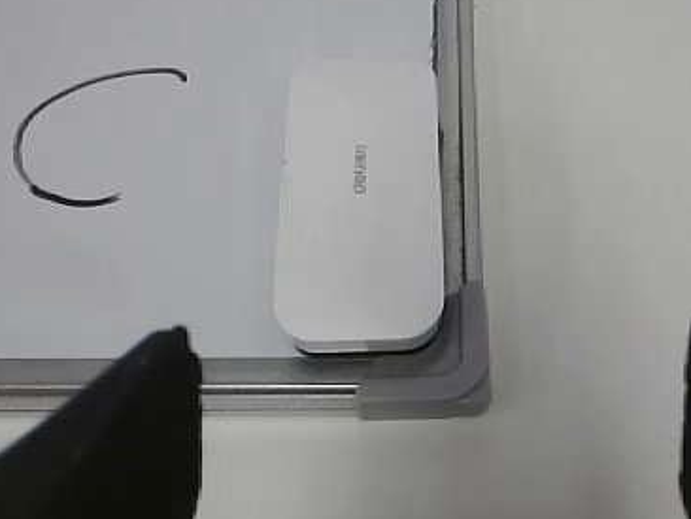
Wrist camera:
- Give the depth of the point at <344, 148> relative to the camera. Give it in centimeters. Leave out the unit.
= 35.8
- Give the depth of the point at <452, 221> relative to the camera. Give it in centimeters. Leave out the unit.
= 36.1
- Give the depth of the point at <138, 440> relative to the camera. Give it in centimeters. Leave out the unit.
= 10.2
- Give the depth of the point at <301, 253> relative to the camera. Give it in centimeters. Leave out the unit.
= 33.6
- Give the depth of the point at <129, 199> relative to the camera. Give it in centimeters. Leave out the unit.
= 38.5
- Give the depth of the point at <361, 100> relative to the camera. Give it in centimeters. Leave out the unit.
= 36.9
